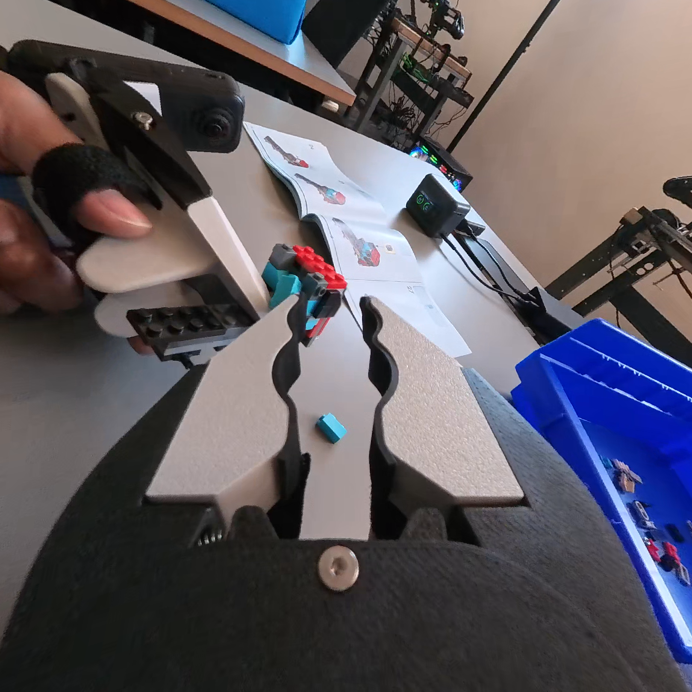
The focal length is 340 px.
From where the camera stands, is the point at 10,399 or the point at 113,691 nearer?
the point at 113,691

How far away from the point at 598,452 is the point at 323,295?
36.5 cm

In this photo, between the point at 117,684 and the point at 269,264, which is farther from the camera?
the point at 269,264

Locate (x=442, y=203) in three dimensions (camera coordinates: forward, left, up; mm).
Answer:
(475, -134, 201)

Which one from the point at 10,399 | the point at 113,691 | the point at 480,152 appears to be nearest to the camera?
the point at 113,691

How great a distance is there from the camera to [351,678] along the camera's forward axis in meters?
0.043

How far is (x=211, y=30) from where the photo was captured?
77.9 centimetres

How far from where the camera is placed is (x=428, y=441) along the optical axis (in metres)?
0.076

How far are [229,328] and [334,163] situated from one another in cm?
44.0

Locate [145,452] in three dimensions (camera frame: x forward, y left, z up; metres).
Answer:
(0.071, 0.041, -0.021)

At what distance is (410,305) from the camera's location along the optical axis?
35.7 cm

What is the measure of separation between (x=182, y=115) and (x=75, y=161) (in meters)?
0.107

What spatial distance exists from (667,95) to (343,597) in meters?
3.047

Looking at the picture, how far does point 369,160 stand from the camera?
1.892ft

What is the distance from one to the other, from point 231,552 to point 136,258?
0.123 meters

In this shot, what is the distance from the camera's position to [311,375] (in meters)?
0.240

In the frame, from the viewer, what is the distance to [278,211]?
0.343m

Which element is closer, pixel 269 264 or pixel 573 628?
pixel 573 628

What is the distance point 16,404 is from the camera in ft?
0.488

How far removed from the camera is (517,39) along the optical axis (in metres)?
2.527

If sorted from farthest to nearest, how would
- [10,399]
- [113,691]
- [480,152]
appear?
[480,152], [10,399], [113,691]

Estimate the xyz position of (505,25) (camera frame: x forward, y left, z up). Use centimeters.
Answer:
(258.9, -124.1, 250.1)

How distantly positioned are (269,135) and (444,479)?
49.4 cm
